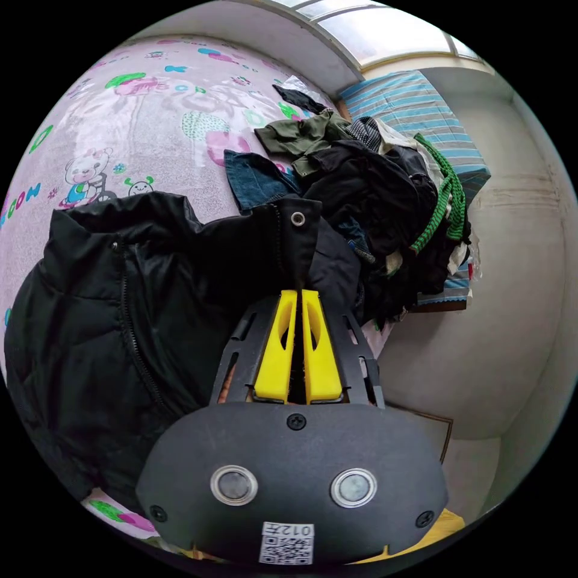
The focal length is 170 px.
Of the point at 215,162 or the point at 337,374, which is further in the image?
the point at 215,162

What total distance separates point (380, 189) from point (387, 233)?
5.62 inches

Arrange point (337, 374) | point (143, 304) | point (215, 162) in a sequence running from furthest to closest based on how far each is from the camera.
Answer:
point (215, 162) > point (143, 304) > point (337, 374)

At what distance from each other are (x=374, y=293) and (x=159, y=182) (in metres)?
0.72

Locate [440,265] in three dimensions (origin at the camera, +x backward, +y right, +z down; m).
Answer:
(-0.614, 0.716, -0.131)

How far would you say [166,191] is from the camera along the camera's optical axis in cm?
24.3

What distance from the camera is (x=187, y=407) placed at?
0.23 meters

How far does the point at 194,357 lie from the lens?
0.814 feet

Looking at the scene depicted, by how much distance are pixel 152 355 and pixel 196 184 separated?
33.9 centimetres

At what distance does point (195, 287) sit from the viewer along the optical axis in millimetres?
262

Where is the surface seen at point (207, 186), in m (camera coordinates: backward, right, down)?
(-0.302, -0.182, -0.233)

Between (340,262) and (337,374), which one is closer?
(337,374)

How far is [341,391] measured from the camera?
61mm

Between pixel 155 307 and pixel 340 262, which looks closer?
pixel 155 307

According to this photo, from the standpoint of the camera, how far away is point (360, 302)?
550 mm

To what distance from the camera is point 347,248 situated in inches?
19.10

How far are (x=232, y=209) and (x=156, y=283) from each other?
230 millimetres

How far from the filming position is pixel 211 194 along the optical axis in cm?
31.0

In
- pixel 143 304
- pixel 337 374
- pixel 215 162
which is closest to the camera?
pixel 337 374

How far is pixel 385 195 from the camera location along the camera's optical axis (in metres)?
0.42

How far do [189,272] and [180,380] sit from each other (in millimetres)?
183

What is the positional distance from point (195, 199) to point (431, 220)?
2.344 ft

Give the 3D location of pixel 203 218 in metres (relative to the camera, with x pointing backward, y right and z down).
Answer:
(-0.297, -0.177, -0.150)
